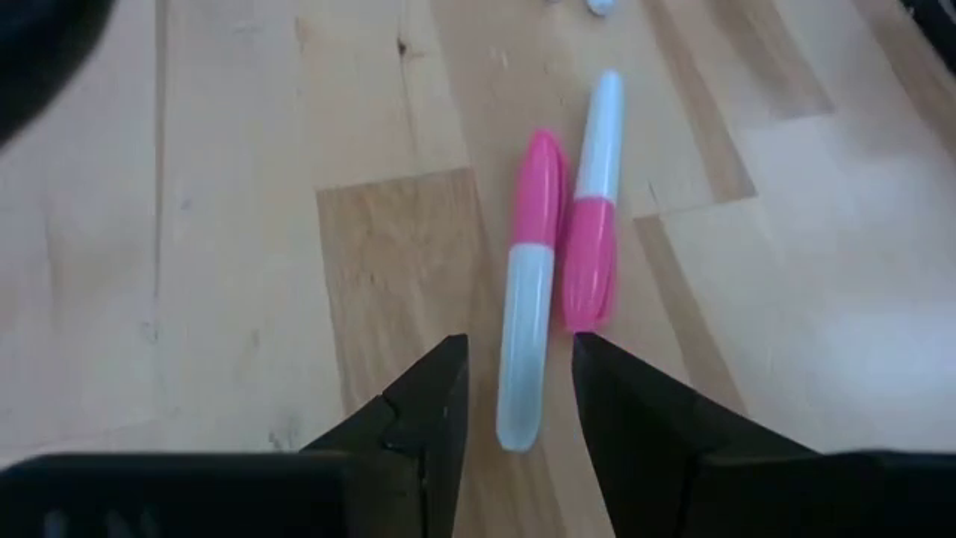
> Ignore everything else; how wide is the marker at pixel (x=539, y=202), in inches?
It's about 0.4 inches across.
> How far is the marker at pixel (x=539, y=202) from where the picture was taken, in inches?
I'd say 5.2 inches.
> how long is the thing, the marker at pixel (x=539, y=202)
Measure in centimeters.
8.9 centimeters.
